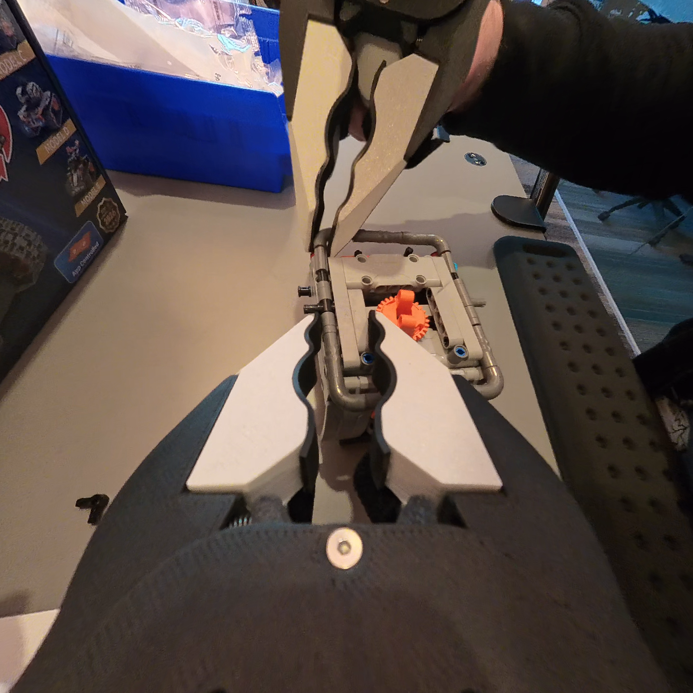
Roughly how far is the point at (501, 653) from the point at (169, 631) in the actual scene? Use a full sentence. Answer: In the real scene, the point at (501, 653) and the point at (169, 631) are separated by 4.5 centimetres, point to point.
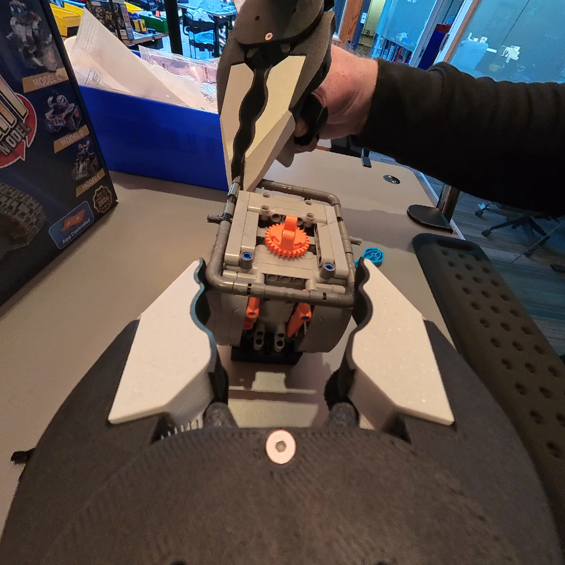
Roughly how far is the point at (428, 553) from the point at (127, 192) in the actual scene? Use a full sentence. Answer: In the real scene, the point at (428, 553) and the point at (127, 192) are separated by 39.7 centimetres, point to point.
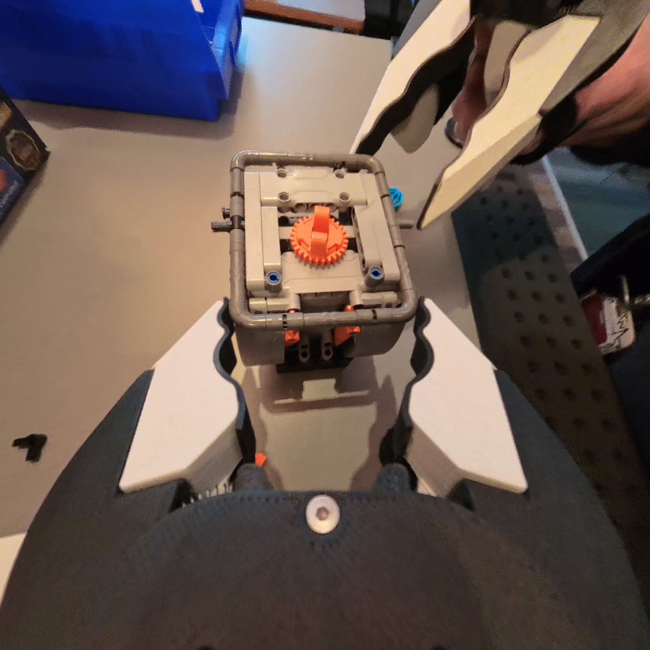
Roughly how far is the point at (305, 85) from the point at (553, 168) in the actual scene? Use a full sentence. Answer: In the real scene, the point at (305, 85) and the point at (553, 168) are separated by 241.9 centimetres, point to point.
